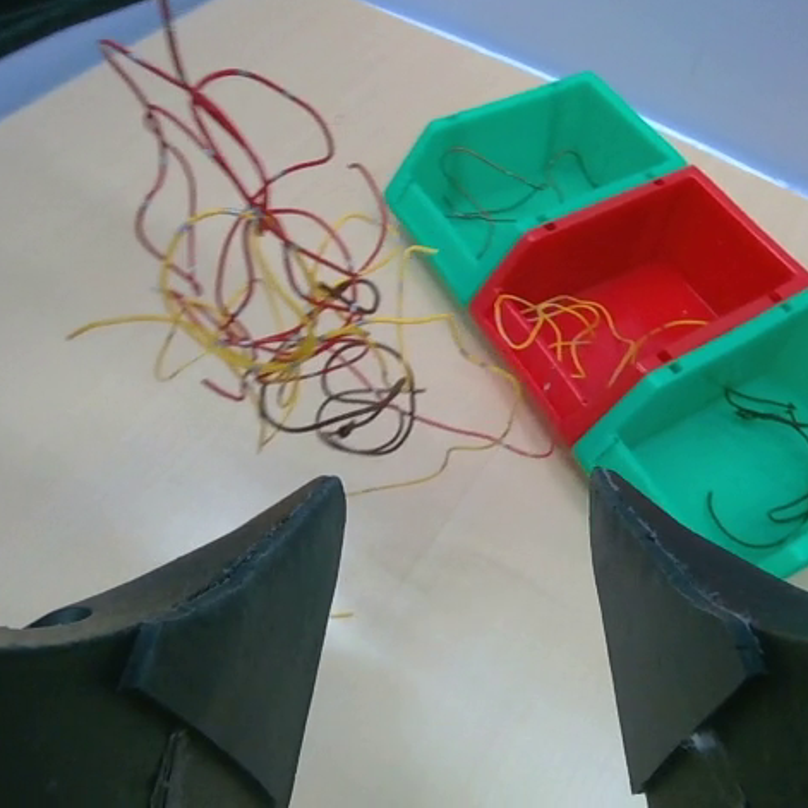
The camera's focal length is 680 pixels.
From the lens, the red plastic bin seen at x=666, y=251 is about 50.4 cm away.
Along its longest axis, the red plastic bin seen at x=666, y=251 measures 18.0 cm.
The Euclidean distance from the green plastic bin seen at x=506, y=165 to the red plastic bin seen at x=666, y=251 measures 14.0 cm.
